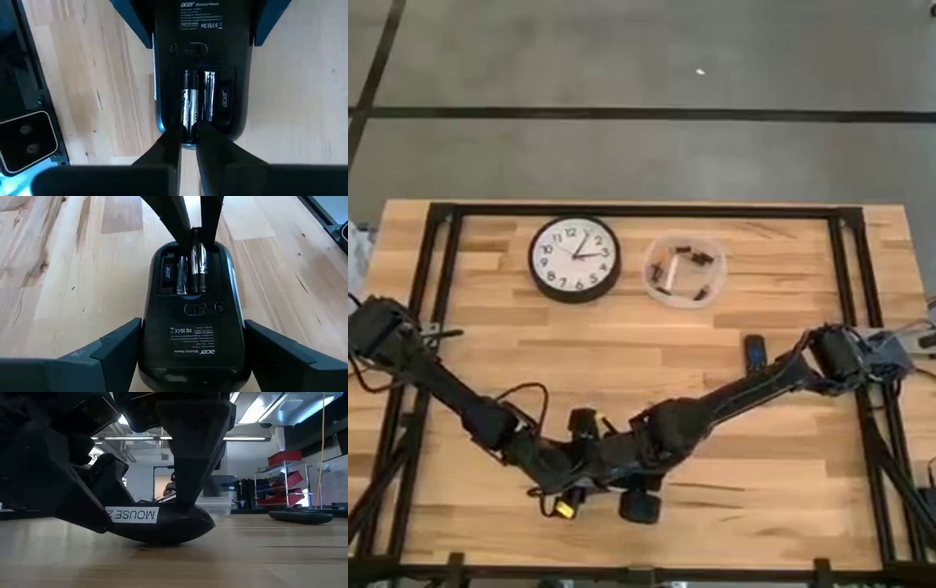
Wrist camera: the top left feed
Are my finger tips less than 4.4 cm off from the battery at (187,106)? Yes.
